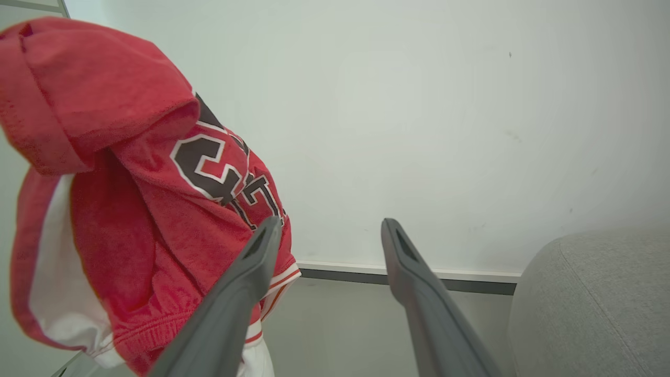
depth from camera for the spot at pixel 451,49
19.4 in
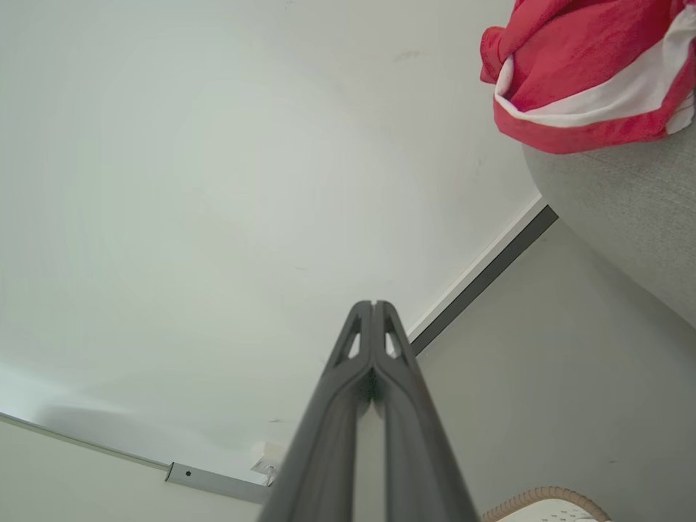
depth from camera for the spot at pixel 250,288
29.9 in
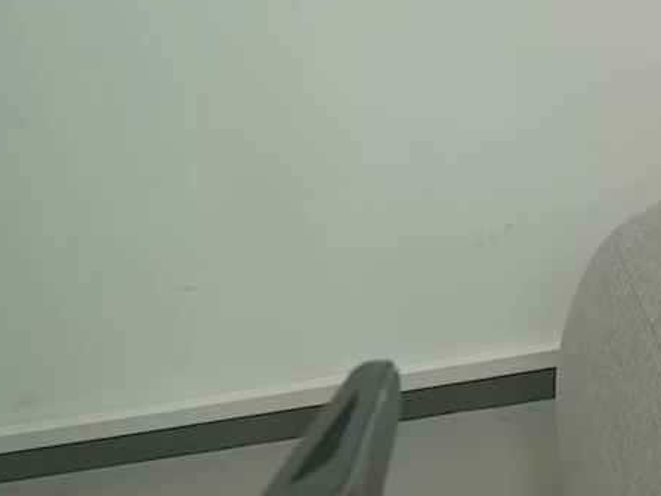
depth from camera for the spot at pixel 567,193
25.0 in
